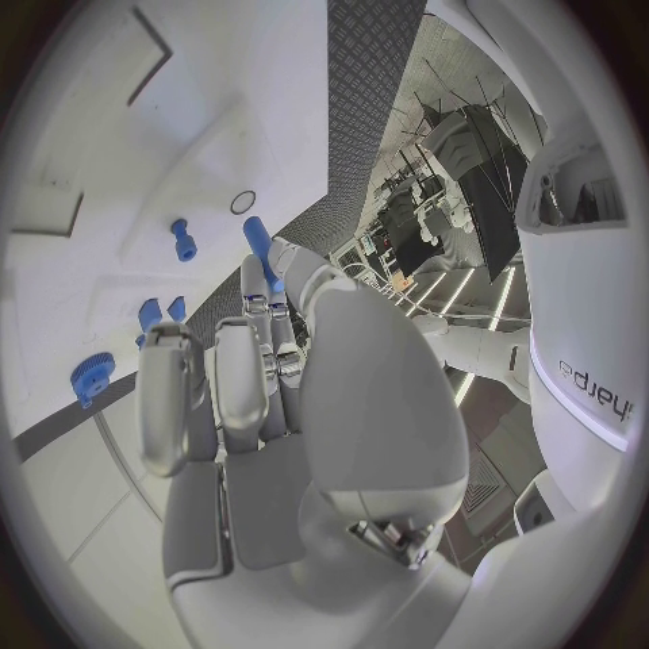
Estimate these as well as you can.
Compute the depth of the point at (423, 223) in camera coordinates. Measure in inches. 81.8 inches
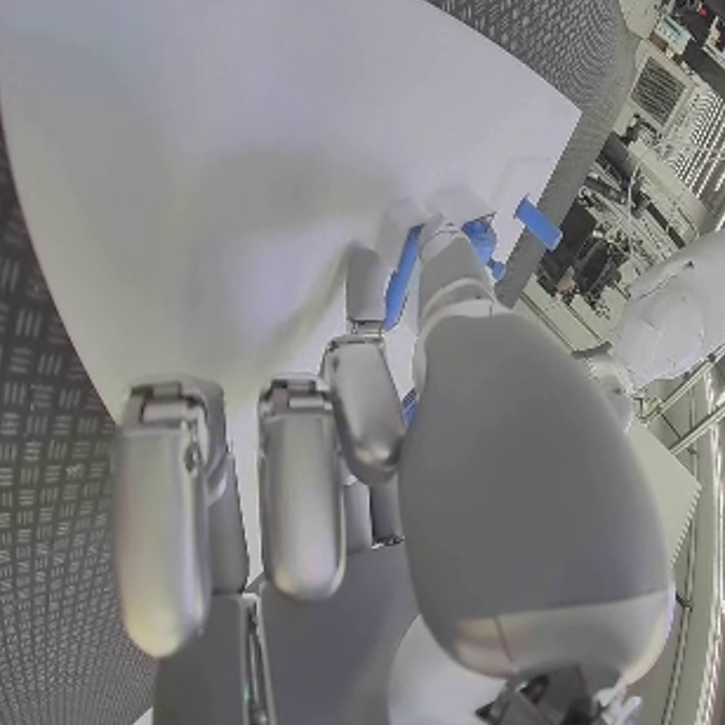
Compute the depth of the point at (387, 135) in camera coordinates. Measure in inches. 3.9 inches
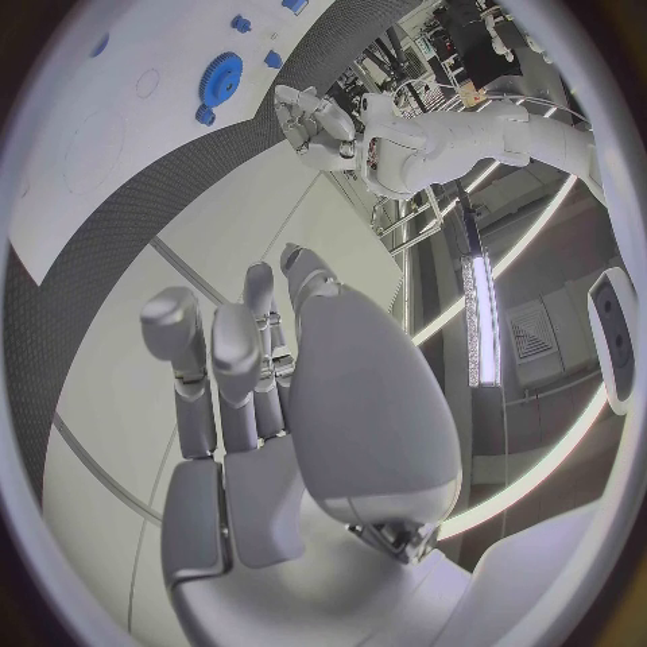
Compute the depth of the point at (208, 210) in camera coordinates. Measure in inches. 31.4 inches
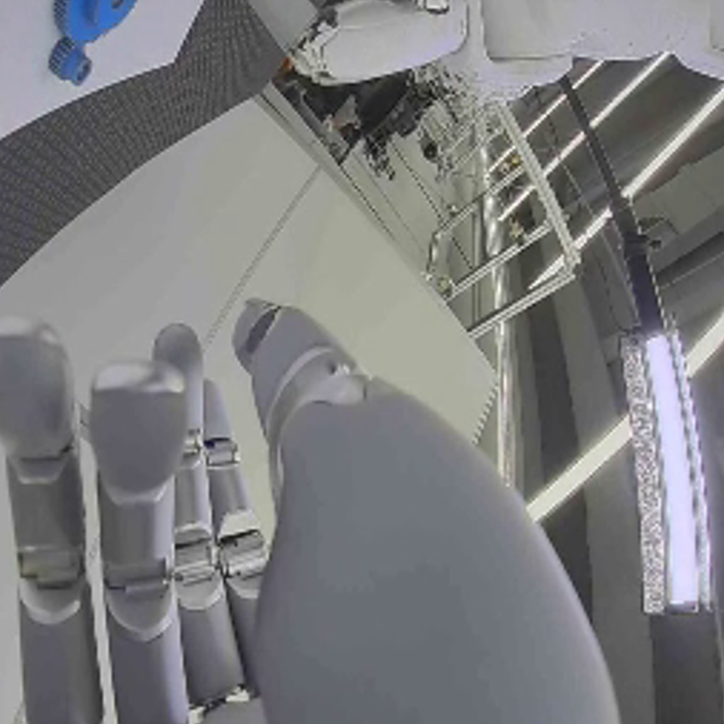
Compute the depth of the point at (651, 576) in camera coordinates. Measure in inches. 17.5 inches
